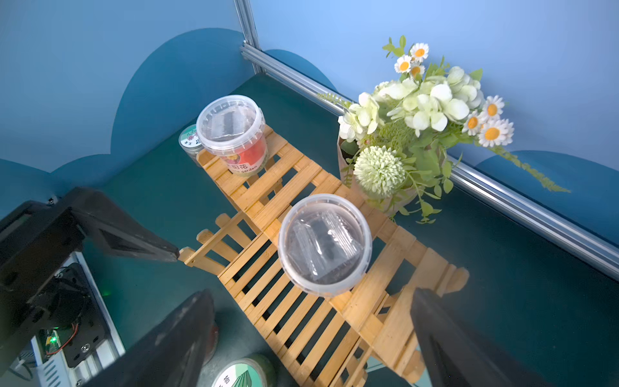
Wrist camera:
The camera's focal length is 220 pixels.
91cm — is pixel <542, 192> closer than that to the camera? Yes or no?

Yes.

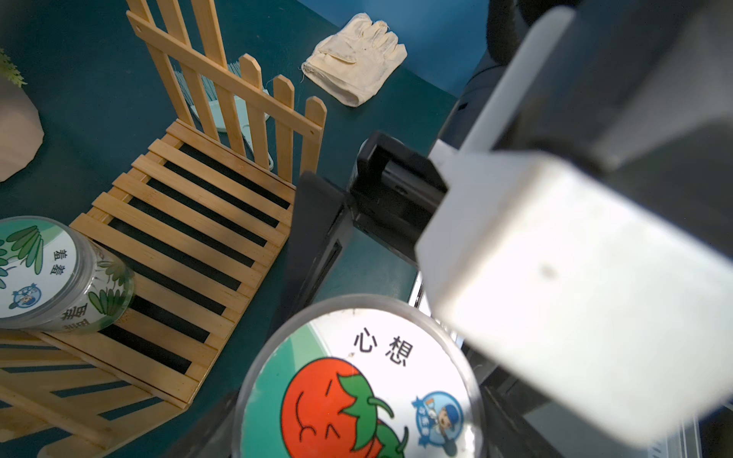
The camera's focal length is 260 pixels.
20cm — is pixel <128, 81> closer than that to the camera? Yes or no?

No.

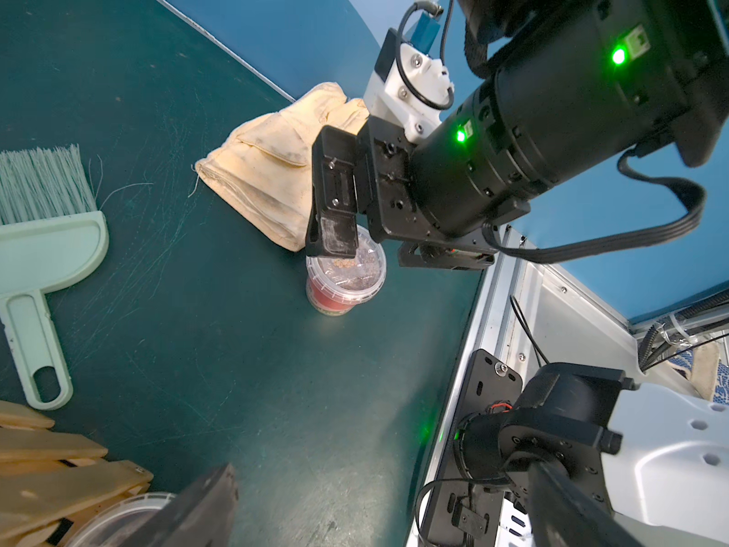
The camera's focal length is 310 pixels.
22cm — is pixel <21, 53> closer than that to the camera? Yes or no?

No.

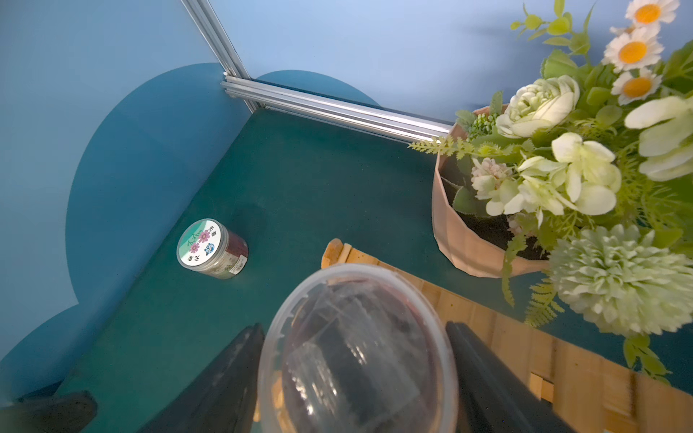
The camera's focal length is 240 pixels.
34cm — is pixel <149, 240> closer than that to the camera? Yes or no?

No.

